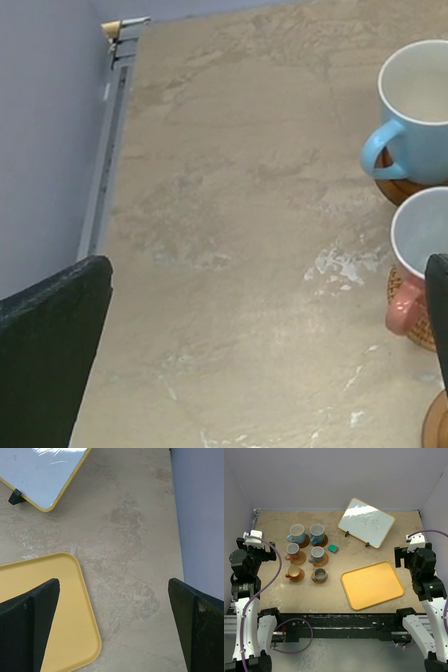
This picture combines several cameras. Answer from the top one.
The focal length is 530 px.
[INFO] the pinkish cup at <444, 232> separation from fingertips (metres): 0.269
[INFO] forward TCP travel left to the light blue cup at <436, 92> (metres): 0.264
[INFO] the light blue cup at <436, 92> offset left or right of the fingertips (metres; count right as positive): +0.126
